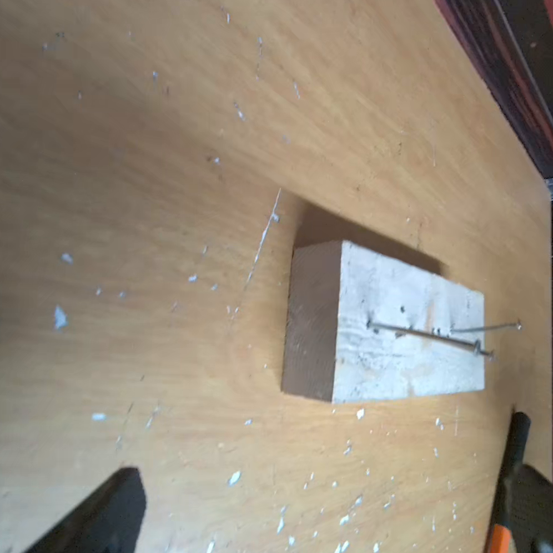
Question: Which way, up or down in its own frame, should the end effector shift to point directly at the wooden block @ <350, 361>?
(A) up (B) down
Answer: B

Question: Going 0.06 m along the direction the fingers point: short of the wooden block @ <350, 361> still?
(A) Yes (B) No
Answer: A

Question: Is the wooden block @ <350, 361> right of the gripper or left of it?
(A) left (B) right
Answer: B

